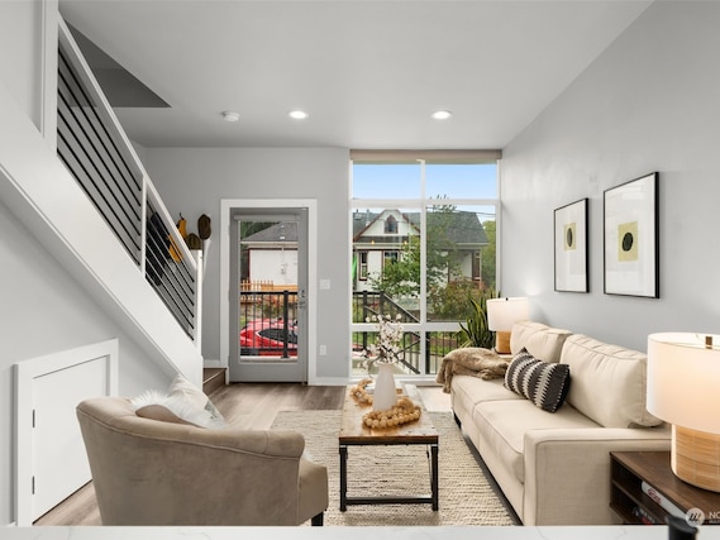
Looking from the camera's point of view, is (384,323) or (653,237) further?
(384,323)

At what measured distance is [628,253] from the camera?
2475 mm

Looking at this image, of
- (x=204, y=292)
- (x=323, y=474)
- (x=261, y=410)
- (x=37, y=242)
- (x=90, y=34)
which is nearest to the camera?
(x=323, y=474)

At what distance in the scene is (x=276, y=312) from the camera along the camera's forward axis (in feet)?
16.4

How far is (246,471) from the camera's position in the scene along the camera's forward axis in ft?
4.78

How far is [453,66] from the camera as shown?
9.66ft

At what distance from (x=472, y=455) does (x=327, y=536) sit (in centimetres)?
250

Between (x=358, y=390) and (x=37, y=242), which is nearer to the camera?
(x=37, y=242)

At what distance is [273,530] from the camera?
0.78 metres

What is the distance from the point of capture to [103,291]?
2.52 metres

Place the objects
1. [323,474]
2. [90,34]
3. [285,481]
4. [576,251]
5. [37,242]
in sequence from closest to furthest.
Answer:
[285,481] < [323,474] < [37,242] < [90,34] < [576,251]

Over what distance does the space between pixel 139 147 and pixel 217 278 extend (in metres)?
1.62

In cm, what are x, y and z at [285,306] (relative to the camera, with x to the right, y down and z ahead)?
(-82, 41, 501)

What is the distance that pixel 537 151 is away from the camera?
388cm

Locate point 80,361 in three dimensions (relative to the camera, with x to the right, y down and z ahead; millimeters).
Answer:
(-1511, 493, 2481)

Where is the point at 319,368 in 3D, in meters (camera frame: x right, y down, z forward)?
(-0.44, 1.07, 4.90)

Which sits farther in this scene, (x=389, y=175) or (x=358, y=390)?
(x=389, y=175)

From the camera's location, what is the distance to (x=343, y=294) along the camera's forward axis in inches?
192

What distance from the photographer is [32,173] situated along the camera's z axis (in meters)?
1.98

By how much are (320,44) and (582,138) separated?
184 cm

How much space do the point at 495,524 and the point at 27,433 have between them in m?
2.24

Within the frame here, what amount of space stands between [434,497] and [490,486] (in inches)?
17.6

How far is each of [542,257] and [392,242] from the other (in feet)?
5.70
